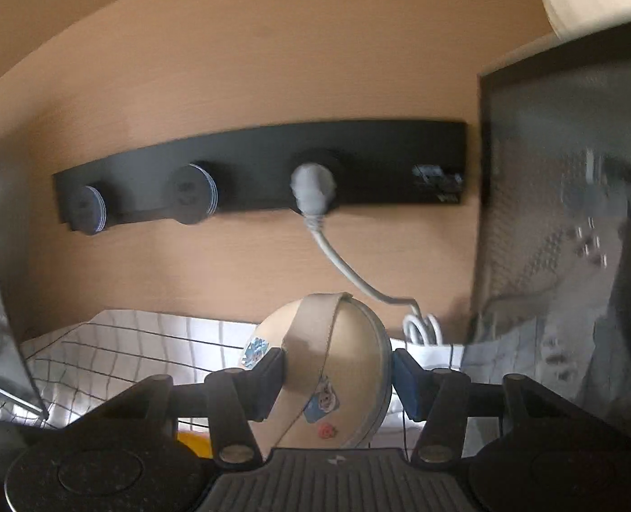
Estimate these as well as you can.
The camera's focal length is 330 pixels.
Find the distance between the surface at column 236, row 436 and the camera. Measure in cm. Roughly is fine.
6 cm

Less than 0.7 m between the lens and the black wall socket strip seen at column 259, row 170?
yes

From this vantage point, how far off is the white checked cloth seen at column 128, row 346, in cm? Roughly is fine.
40 cm

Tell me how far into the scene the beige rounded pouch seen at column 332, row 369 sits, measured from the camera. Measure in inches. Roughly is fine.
5 in

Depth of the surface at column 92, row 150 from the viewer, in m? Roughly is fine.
0.32 m

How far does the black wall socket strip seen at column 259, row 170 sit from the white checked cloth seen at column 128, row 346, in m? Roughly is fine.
0.30 m

